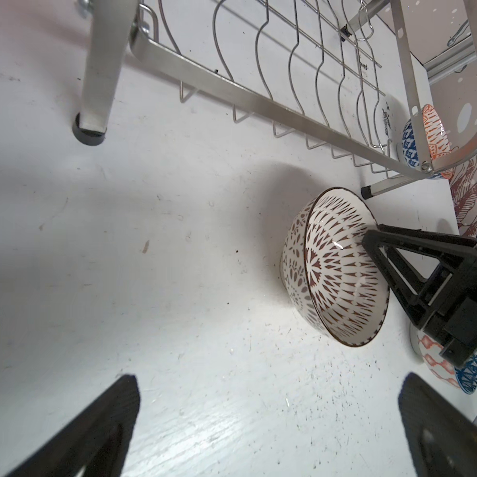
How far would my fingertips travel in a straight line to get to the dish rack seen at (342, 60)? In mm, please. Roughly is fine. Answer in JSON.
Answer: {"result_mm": 399}
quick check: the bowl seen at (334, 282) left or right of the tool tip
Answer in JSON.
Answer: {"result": "right"}
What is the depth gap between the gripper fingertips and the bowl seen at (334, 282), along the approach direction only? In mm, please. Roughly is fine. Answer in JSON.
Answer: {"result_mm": 148}
